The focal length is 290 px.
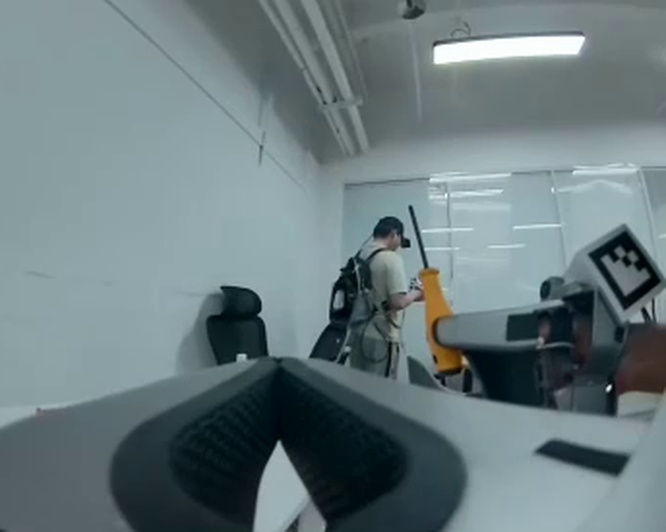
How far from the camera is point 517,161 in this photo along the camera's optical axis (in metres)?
2.740

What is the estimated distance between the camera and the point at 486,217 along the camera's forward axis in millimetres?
2791

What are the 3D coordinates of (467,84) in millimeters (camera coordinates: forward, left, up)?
(2915, -1641, 2029)

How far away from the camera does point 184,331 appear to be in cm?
128.6

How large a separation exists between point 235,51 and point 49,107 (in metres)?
1.405

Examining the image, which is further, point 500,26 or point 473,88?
point 473,88

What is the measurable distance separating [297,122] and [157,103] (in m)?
1.787

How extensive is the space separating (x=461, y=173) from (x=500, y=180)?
408mm

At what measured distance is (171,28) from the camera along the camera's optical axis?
1008 millimetres

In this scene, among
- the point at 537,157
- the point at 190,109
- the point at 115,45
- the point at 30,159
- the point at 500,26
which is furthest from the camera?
the point at 537,157

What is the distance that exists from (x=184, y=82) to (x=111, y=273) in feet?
3.335

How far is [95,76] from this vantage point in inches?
27.87

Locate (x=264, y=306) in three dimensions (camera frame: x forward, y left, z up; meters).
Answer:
(2.032, 0.477, -0.295)

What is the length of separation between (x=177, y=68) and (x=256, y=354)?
160.1 centimetres

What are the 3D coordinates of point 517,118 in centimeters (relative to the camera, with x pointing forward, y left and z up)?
(276.5, -208.6, 151.3)

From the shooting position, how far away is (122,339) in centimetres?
94.6

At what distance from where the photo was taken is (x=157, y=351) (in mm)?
1120

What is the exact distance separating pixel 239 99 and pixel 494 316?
1.960 metres

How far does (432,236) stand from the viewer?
9.462 feet

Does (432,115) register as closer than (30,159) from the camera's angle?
No

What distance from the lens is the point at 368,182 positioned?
3063 millimetres

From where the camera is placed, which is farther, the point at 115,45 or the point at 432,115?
the point at 432,115

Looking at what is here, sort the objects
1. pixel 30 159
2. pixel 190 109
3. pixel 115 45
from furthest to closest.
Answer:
pixel 190 109
pixel 115 45
pixel 30 159
